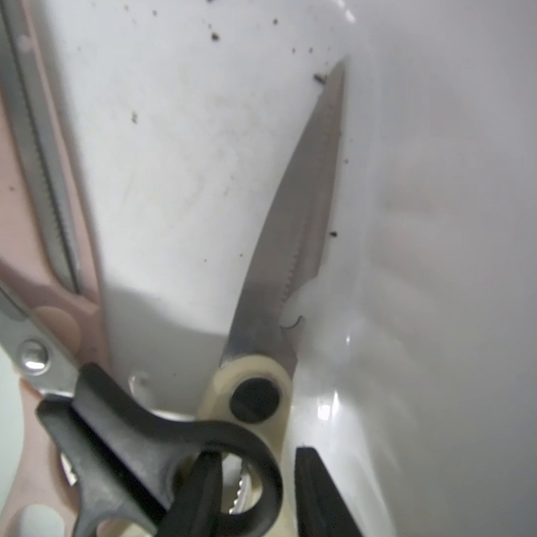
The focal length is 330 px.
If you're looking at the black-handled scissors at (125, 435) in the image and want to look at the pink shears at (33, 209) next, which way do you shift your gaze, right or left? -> Left.
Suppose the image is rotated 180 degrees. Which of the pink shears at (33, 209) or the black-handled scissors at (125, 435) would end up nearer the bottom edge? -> The pink shears.
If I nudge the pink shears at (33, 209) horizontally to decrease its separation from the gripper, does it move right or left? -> Right.
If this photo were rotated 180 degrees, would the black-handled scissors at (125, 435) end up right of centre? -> Yes.
